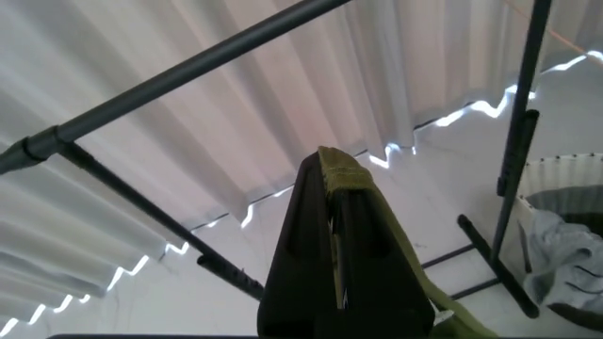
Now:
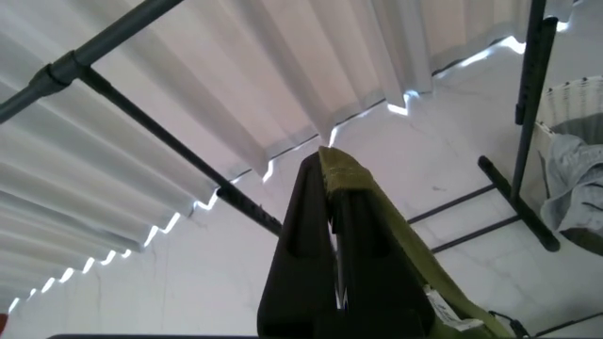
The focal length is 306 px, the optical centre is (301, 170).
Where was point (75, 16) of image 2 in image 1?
[58, 58]
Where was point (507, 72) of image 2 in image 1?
[482, 133]
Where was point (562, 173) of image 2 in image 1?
[545, 251]
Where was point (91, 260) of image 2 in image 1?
[42, 307]
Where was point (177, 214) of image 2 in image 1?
[146, 256]
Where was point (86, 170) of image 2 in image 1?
[49, 211]
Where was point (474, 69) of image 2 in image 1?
[451, 127]
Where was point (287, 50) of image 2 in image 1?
[275, 101]
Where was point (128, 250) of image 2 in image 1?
[87, 295]
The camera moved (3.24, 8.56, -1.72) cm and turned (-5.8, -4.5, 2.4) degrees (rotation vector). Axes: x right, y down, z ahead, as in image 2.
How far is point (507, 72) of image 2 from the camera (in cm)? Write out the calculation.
Same point in image 1: (482, 133)
Lens distortion: small
Without the rotation = (482, 133) rotated by (5.8, 4.5, -2.4) degrees = (518, 90)
Shift in y = 90 − 72 = 18 px
Pixels from centre = 90 − 170 = -80 px
Depth = (focal length × move down − pixels from centre × move ahead) / shift = (306 × 8.56 − (-80) × (-1.72)) / 18 = (2619.36 − 137.6) / 18 = 2481.76 / 18 = 137.9 cm
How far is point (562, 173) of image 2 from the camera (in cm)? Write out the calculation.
Same point in image 1: (545, 251)
Lens distortion: small
Without the rotation = (545, 251) rotated by (5.8, 4.5, -2.4) degrees = (584, 212)
Shift in y = 212 − 173 = 39 px
Pixels from centre = 212 − 170 = 42 px
Depth = (focal length × move down − pixels from centre × move ahead) / shift = (306 × 8.56 − 42 × (-1.72)) / 39 = (2619.36 − (-72.24)) / 39 = 2691.6 / 39 = 69.0 cm
